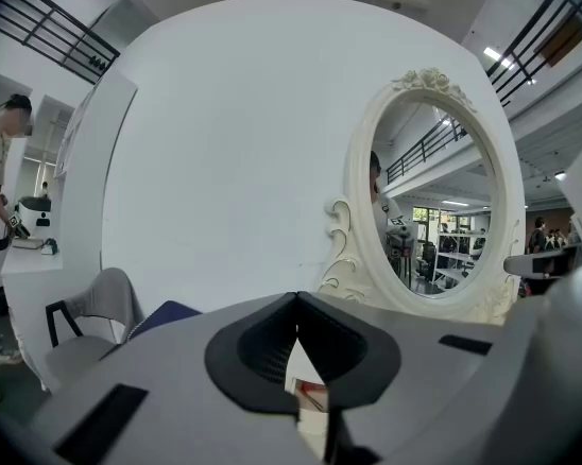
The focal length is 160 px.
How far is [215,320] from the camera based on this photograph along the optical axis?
0.075 m

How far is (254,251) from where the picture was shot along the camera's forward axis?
0.419m

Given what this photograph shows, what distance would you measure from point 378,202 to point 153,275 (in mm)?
786

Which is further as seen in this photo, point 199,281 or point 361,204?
point 199,281

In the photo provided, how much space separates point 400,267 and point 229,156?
0.541 m

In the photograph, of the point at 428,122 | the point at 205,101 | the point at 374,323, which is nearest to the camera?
the point at 374,323

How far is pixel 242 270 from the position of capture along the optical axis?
16.85 inches

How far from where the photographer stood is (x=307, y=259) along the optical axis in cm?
39.5

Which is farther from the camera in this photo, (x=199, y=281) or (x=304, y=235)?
(x=199, y=281)

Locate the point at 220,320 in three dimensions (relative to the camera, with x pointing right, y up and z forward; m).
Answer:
(-0.036, -0.046, 0.075)

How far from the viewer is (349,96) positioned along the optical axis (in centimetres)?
33.5

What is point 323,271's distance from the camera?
353 millimetres

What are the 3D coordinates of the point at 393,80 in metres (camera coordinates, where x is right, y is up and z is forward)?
(0.283, 0.413, 0.279)

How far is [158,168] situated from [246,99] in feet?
1.375

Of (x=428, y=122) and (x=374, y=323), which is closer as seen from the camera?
(x=374, y=323)

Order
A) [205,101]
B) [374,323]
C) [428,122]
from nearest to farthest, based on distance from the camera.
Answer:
[374,323], [428,122], [205,101]

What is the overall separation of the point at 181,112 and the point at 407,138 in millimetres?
798

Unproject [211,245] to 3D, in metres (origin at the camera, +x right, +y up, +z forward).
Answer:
(-0.229, -0.041, 0.442)

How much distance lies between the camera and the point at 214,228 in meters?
0.439

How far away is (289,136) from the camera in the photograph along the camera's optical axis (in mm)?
378

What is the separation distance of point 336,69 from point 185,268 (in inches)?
31.05

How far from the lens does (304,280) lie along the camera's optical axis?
0.396 meters

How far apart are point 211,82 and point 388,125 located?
2.124 feet
